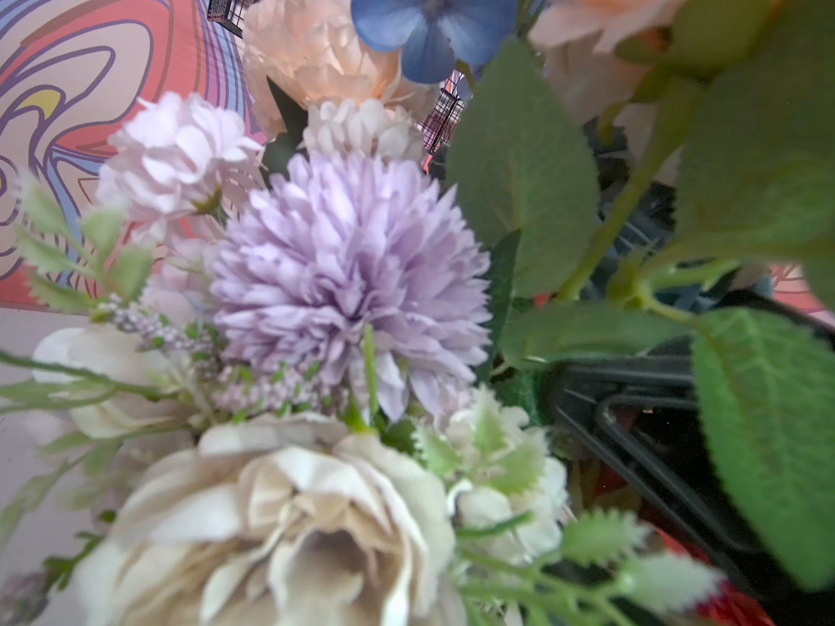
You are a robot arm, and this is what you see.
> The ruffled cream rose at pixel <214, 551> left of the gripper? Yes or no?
yes
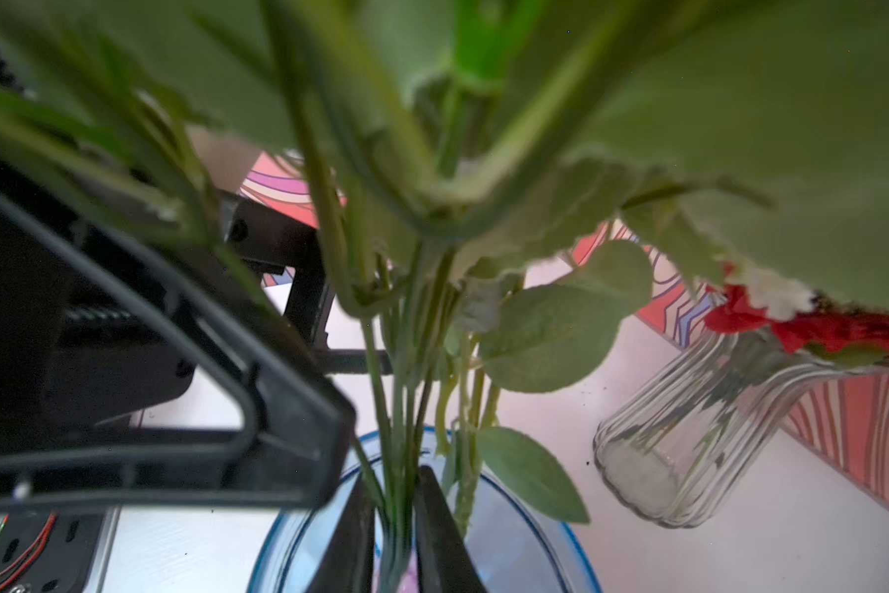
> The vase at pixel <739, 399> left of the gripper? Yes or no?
no
